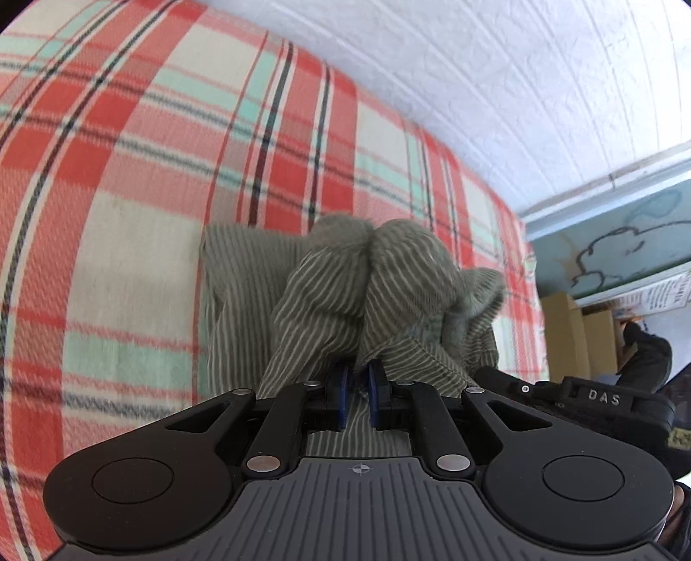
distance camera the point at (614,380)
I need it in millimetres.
1164
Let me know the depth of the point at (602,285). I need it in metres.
1.150
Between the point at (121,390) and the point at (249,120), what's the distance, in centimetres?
22.2
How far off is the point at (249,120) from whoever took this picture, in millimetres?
231
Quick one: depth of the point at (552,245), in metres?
0.825
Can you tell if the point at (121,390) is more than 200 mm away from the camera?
No.
